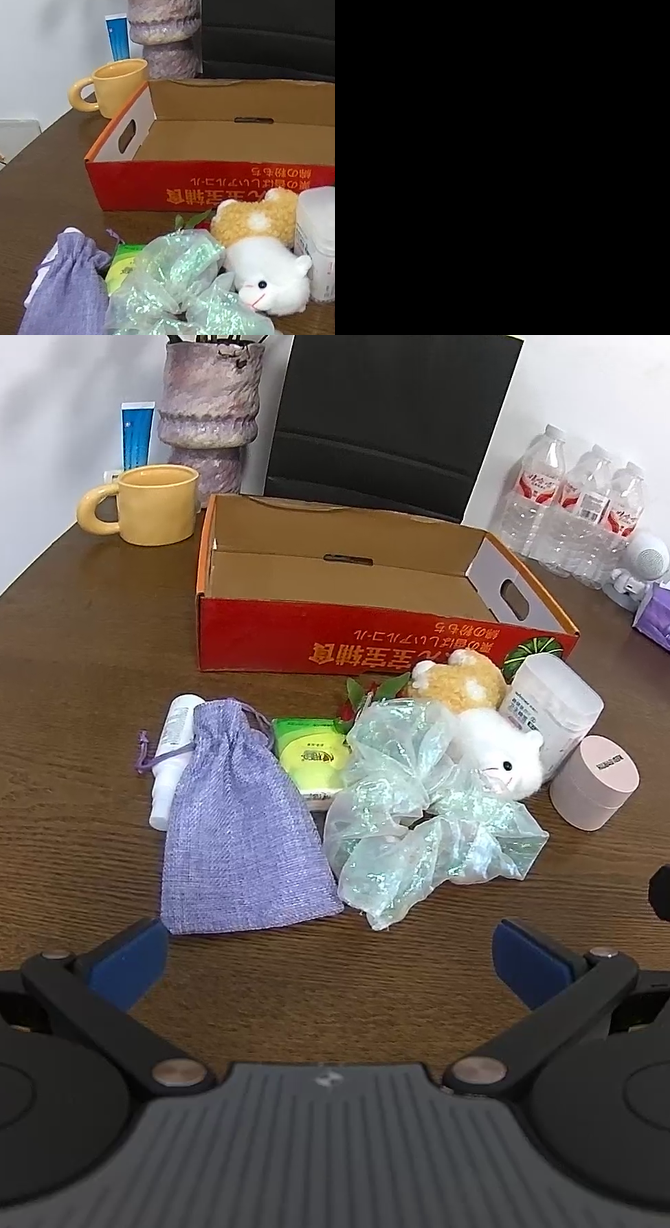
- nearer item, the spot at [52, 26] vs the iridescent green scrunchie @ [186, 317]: the iridescent green scrunchie @ [186, 317]
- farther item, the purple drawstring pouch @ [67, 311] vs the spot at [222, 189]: the spot at [222, 189]
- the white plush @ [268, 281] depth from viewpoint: 29.8 centimetres
